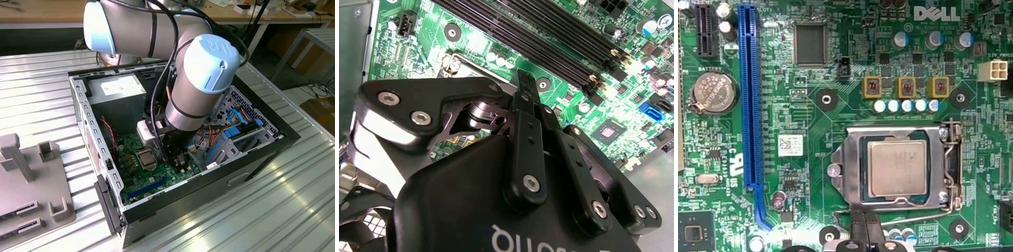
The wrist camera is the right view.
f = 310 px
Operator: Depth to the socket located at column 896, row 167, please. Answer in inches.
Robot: 6.6in.
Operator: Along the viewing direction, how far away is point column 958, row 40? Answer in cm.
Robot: 16.6cm.
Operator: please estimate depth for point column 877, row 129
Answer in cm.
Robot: 16.7cm.
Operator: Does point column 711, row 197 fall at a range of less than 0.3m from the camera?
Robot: Yes.
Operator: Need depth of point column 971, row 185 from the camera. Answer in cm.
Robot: 17.8cm.
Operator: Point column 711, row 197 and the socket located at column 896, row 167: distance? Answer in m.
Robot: 0.101m.
